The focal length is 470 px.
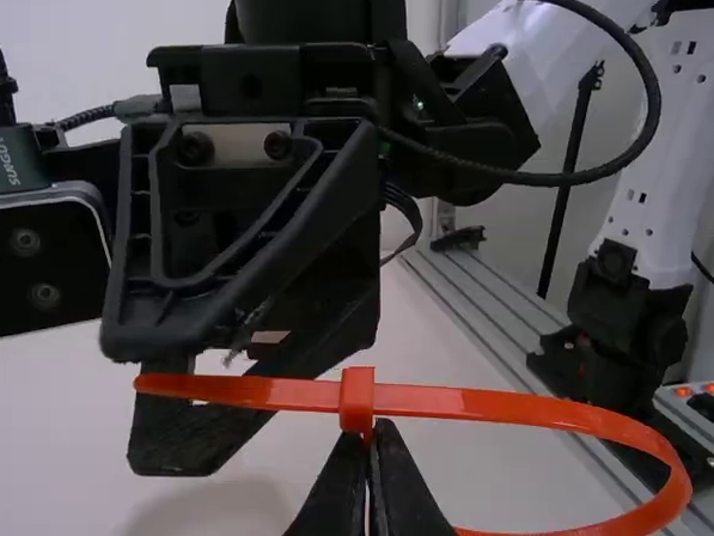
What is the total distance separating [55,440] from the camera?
0.498 meters

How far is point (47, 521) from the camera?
0.408 metres

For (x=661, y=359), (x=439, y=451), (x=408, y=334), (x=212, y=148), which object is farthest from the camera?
(x=408, y=334)

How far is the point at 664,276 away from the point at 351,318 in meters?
0.328

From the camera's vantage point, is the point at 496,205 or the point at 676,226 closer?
the point at 676,226

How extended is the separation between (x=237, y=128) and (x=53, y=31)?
0.735m

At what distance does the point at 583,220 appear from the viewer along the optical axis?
36.93 inches

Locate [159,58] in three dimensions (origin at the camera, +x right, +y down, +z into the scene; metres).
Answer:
(-0.057, -0.061, 0.137)

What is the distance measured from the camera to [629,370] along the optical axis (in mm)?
403

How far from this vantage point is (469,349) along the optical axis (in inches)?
24.59

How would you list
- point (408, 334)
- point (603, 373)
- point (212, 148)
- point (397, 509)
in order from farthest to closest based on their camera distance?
point (408, 334) → point (603, 373) → point (212, 148) → point (397, 509)

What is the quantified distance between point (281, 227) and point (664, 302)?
1.228 ft

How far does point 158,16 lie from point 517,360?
0.697 meters

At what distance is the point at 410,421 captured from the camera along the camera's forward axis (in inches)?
19.89

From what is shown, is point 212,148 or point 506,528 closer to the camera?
point 212,148

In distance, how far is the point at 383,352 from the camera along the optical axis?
62.9 centimetres

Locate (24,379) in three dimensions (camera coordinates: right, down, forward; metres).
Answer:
(-0.426, 0.143, 0.598)

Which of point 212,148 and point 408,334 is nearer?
point 212,148

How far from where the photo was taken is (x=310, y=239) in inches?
4.08

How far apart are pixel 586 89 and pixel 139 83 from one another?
71.4 centimetres

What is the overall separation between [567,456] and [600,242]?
0.216 meters

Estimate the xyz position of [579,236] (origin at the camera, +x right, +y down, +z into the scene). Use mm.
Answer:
(459, -65, 952)

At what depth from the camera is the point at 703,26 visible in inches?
12.00
